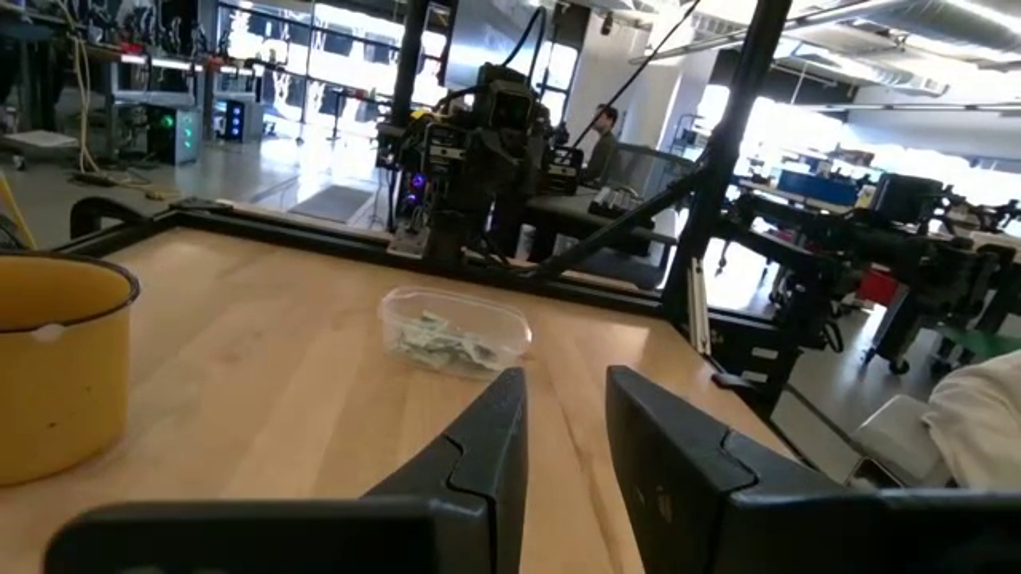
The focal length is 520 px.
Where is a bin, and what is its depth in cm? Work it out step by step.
Pixel: (69, 295)
Endpoints: (69, 257), (69, 466)
Span in the image = 466 - 257 = 209 px
Actual span ≈ 12.5 cm
Distance from the camera = focal length · actual span / span in the image = 520 · 12.5 / 209 = 31.1 cm
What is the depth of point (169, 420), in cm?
34.1
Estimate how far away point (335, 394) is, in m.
0.412
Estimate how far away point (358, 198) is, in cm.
412.7
